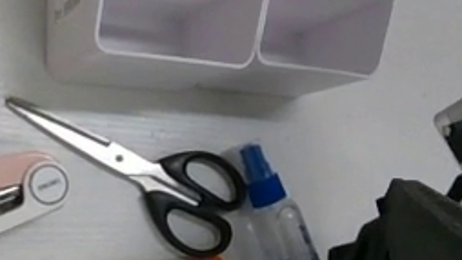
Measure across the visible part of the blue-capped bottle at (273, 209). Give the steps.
Actual span ≈ 2.9 cm
Edge pixels: (252, 216), (295, 202)
Apparent span = √((295 - 252)² + (216 - 202)²) = 45 px
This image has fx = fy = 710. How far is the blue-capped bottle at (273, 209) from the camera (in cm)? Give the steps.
Distance from the camera = focal length · actual span / apparent span = 710 · 2.9 / 45 = 45.8 cm
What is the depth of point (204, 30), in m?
0.43
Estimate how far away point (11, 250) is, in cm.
37.6
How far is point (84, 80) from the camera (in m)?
0.40
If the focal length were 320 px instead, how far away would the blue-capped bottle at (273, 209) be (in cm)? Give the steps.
Distance from the camera = focal length · actual span / apparent span = 320 · 2.9 / 45 = 20.6 cm
